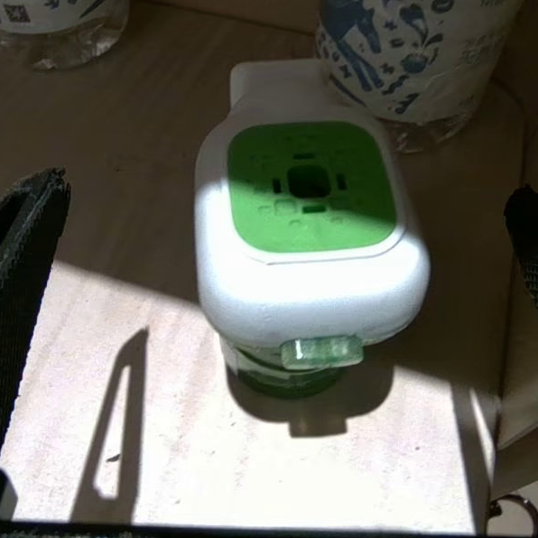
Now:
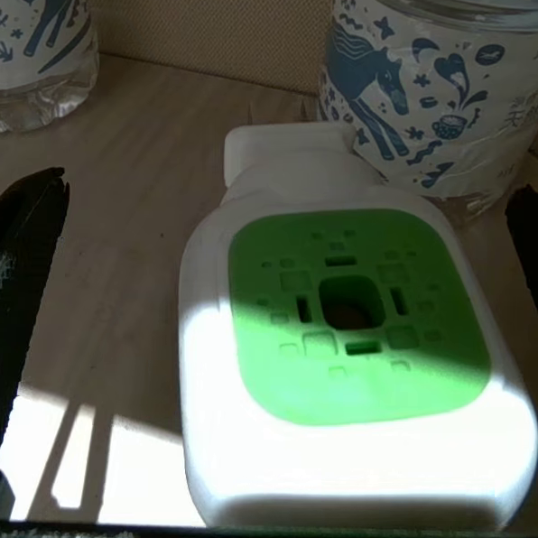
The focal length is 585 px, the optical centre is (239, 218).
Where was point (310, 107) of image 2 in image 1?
[308, 46]
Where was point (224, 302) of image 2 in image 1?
[224, 181]
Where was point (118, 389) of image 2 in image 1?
[152, 269]
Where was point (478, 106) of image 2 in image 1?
[437, 46]
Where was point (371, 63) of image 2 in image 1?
[351, 11]
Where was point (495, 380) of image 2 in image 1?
[398, 229]
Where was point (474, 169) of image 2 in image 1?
[438, 98]
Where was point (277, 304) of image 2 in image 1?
[259, 182]
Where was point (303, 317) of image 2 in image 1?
[276, 190]
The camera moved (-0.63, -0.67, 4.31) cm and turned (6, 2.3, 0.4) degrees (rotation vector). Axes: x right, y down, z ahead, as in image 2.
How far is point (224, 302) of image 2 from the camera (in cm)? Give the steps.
Match in image 1: (224, 181)
Lens distortion: small
Without the rotation = (224, 181) rotated by (-6, -2.3, -0.4) degrees = (200, 243)
Shift in y = 243 − 302 = -59 px
Pixels from centre = 243 − 218 = 25 px
Depth = (focal length × move down − pixels from centre × move ahead) ÷ shift = (585 × (-0.67) − 25 × 4.31) ÷ (-59) = (-391.95 − 107.75) ÷ (-59) = -499.7 ÷ (-59) = 8.5 cm
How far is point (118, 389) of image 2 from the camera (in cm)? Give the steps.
Match in image 1: (152, 269)
Lens distortion: small
Without the rotation = (152, 269) rotated by (-6, -2.3, -0.4) degrees = (127, 333)
Shift in y = 333 − 389 = -56 px
Pixels from centre = 333 − 218 = 115 px
Depth = (focal length × move down − pixels from centre × move ahead) ÷ shift = (585 × (-0.67) − 115 × 4.31) ÷ (-56) = (-391.95 − 495.65) ÷ (-56) = -887.6 ÷ (-56) = 15.8 cm
